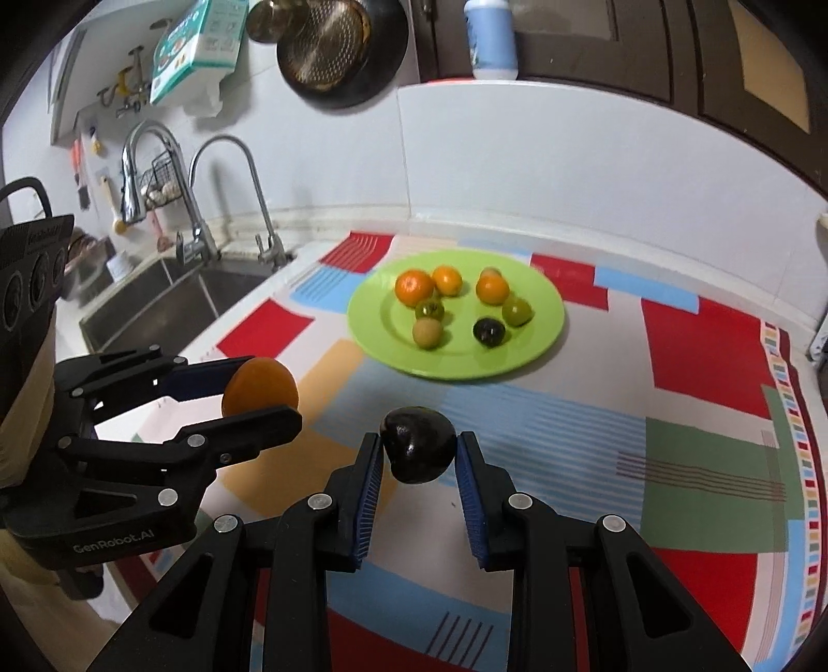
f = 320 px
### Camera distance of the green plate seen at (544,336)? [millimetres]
It's 264 millimetres away.

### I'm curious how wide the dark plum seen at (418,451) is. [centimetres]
My estimate is 2.6 centimetres.

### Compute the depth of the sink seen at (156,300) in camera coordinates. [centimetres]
Roughly 52.1 centimetres from the viewpoint.

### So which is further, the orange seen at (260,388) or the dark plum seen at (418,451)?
The orange is farther.

